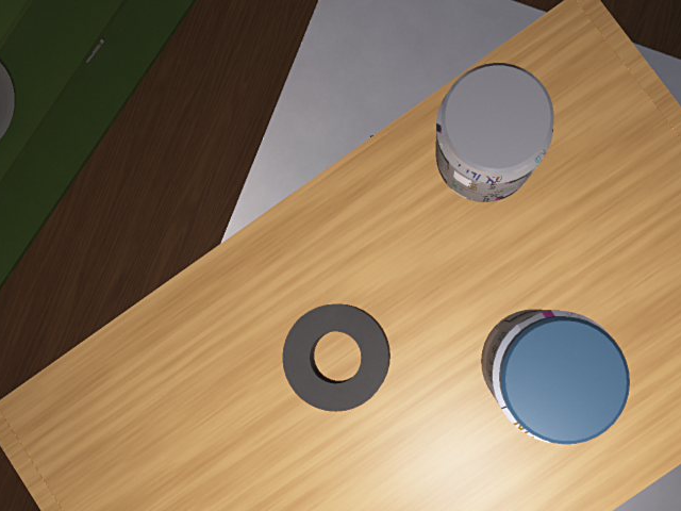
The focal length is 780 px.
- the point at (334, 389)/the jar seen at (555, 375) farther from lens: The point at (334, 389)
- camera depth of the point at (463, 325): 50 cm
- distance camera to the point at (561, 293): 49 cm
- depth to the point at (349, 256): 51 cm
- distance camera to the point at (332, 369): 50 cm
